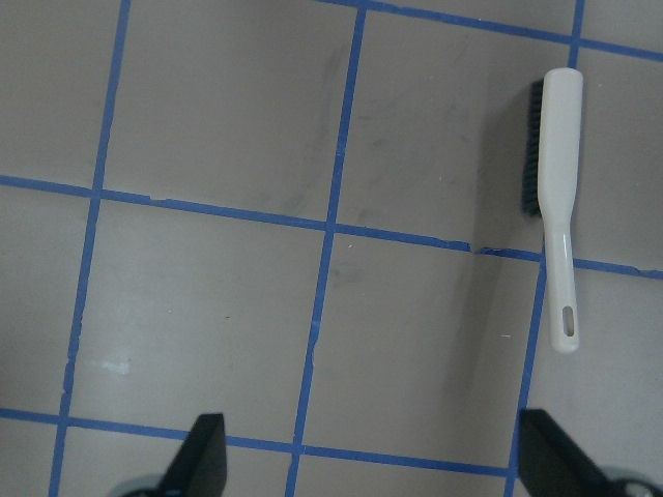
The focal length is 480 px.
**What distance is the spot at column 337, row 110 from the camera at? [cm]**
Approximately 51.2 centimeters.

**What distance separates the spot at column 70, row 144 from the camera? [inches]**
Approximately 19.5 inches.

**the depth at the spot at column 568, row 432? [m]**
Approximately 0.531 meters.

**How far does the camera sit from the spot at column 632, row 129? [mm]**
Approximately 532 millimeters.

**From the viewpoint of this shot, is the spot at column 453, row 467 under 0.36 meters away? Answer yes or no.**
No.

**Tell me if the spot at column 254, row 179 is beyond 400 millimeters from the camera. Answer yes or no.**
Yes.

